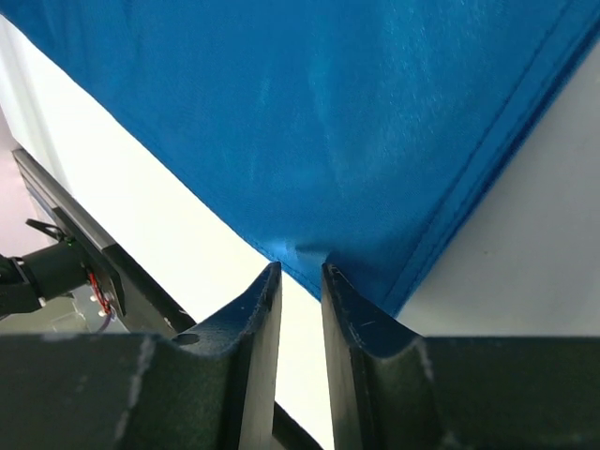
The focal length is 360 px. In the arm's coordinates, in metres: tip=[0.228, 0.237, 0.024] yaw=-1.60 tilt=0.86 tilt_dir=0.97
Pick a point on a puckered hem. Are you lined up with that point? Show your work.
Puckered hem: pixel (303, 251)
Where the gripper would land if lowered vertically: (314, 254)
Gap right in the picture ≈ -0.007 m
Gap up in the picture ≈ -0.001 m
Picture right, in the arm's axes = (cos(yaw), sin(yaw)) = (cos(-1.60), sin(-1.60)) = (-0.029, -1.000)
Picture up, in the arm's axes = (-sin(yaw), cos(yaw)) = (1.000, -0.029)
Move = gap right × picture right + gap up × picture up = -0.007 × (-0.029, -1.000) + (-0.001) × (1.000, -0.029) = (-0.001, 0.007) m
Target = tip + move = (0.228, 0.237) + (-0.001, 0.007) = (0.227, 0.244) m
Length of the move = √((-0.001)² + 0.007²) = 0.007 m
Lined up (within 0.02 m)? 0.007 < 0.02, so yes
